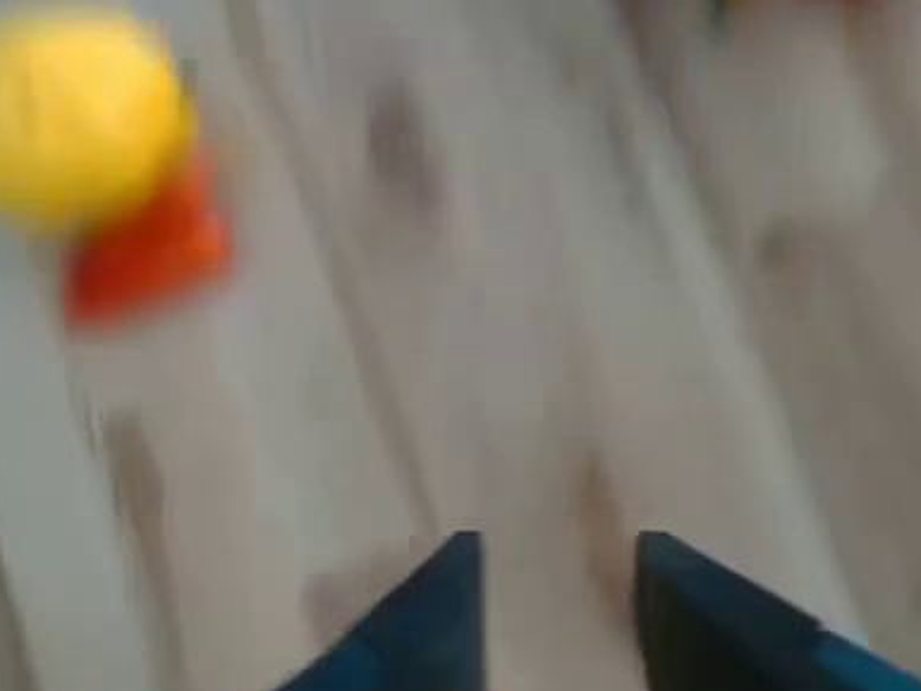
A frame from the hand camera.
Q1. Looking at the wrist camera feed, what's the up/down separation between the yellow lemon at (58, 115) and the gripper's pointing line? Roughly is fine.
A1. 6cm up

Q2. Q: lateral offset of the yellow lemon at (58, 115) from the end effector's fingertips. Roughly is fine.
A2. 12cm to the left

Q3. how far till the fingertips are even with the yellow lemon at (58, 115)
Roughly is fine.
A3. Approximately 10cm

